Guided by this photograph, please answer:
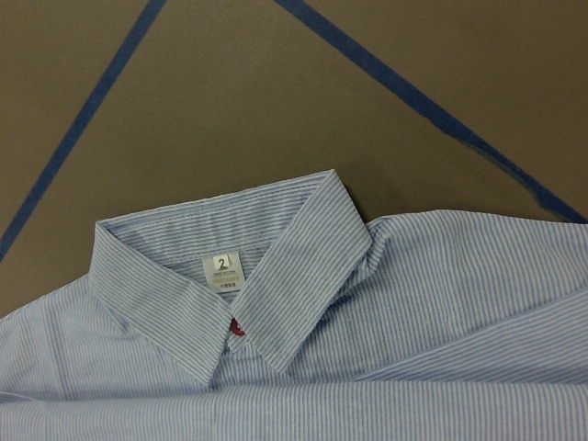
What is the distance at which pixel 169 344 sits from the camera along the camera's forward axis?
27.9cm

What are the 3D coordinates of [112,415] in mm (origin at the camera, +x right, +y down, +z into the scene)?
(-122, 131, 283)

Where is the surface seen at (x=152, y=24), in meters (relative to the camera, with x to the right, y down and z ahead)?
(-0.092, -0.126, 0.274)

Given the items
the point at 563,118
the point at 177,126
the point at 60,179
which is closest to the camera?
the point at 563,118

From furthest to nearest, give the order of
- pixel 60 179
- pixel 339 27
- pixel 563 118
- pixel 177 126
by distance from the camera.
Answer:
pixel 60 179
pixel 177 126
pixel 339 27
pixel 563 118

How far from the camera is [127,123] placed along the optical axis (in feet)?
0.926

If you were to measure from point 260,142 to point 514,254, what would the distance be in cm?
16.0

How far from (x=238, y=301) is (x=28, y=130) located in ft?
0.632

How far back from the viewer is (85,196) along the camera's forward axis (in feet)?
0.957

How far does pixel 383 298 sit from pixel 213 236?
0.370ft

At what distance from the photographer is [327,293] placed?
260 mm

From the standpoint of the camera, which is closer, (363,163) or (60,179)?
(363,163)

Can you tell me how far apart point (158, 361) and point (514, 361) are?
217mm

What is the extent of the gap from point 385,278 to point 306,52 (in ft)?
0.468

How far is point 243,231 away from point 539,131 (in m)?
0.177

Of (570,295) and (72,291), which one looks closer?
(570,295)

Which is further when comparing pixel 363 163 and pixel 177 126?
pixel 177 126

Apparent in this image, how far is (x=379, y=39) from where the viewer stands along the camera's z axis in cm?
24.4

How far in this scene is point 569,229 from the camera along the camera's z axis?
0.228 metres

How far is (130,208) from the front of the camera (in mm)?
286

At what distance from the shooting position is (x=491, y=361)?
0.241 meters

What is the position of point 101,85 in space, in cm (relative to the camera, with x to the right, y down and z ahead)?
(-13.0, -8.9, 28.5)

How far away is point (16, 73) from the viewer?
0.979 ft
